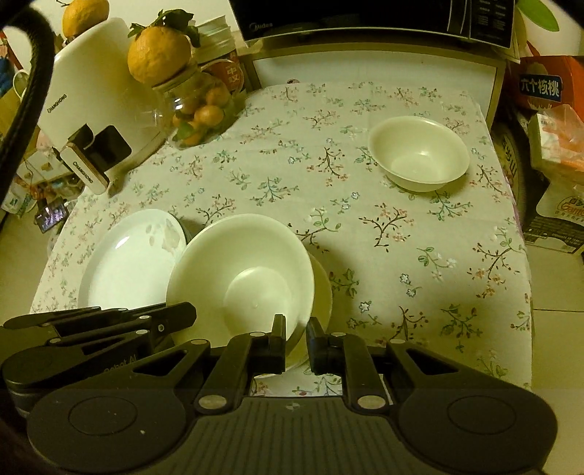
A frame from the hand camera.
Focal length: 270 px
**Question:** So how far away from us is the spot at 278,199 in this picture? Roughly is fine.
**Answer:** 31 centimeters

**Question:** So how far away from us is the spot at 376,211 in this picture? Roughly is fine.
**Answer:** 28 centimeters

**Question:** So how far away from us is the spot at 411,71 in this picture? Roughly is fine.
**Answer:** 37 centimeters

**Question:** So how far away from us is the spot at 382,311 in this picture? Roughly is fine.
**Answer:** 23 centimeters

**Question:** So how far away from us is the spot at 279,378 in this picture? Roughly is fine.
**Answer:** 21 centimeters

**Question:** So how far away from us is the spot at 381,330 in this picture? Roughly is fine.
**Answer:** 22 centimeters

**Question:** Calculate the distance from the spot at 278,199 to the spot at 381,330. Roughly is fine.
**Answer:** 19 centimeters

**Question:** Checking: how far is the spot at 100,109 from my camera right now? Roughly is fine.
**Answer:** 31 centimeters

